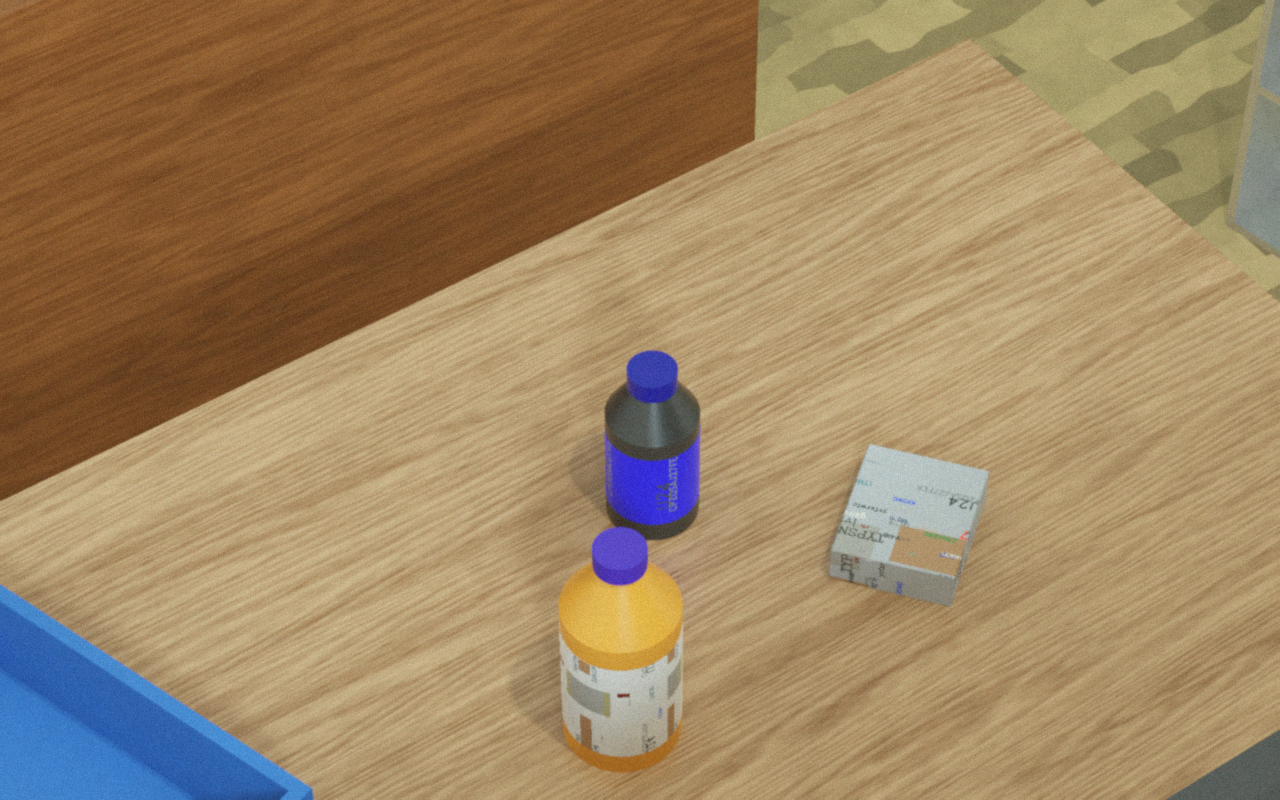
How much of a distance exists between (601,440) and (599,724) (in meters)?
0.254

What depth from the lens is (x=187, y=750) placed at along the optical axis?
173.0cm

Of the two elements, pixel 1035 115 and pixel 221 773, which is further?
pixel 1035 115

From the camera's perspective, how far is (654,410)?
5.996 ft

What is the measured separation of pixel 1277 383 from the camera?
198.0cm

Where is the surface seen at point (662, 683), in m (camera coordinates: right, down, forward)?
(0.012, 0.156, 1.732)

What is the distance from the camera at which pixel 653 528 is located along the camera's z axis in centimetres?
188.6

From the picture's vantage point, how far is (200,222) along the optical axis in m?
2.255

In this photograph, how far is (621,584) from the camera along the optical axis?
66.36 inches

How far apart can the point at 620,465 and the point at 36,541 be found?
35.7cm

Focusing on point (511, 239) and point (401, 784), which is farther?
point (511, 239)

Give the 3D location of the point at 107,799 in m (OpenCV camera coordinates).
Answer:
(-0.298, 0.223, 1.763)

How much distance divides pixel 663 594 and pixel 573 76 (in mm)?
775

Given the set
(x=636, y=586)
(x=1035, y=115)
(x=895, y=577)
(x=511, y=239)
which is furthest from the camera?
(x=511, y=239)

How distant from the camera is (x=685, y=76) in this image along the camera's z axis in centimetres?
247.3

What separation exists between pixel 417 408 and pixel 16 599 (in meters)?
0.310

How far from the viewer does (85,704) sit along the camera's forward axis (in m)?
1.781
